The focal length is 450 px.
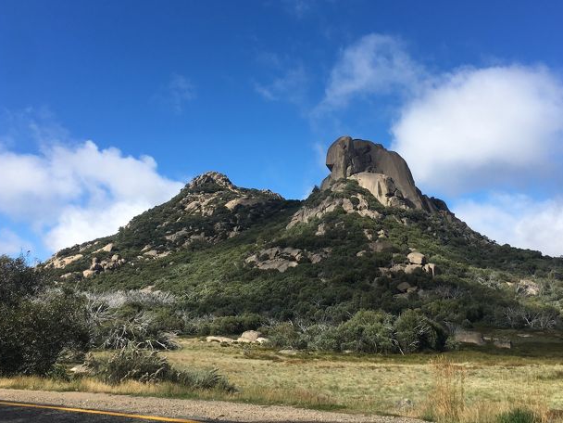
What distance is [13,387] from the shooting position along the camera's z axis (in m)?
14.9

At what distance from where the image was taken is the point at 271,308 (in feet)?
256

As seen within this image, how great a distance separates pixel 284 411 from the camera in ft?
34.3

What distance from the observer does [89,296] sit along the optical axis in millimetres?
49536

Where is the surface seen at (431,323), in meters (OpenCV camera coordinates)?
(18.67, 13.89, 55.87)

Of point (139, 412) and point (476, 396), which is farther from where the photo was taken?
point (476, 396)

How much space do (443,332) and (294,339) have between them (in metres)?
18.8

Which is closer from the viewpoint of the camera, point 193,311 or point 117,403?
point 117,403

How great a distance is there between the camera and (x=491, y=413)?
29.1 ft

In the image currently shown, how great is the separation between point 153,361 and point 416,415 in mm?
9900

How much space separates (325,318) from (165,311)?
2470 cm

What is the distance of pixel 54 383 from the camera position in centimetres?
1525

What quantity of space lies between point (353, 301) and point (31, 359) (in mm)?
61005

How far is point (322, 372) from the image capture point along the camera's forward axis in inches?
1328

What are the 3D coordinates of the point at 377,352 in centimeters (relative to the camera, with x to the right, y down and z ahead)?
(1131, 1671, 5309)

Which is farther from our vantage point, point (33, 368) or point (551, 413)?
point (33, 368)

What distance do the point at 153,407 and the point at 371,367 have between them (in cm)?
3090

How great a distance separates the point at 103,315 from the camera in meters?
42.8

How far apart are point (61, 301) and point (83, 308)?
449 cm

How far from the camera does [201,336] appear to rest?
65.8 m

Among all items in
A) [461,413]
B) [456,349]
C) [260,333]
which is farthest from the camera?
[260,333]

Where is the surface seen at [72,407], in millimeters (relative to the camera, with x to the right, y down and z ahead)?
(-4669, 4384, 9990)

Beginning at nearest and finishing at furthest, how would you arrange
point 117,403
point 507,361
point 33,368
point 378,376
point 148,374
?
point 117,403 → point 148,374 → point 33,368 → point 378,376 → point 507,361
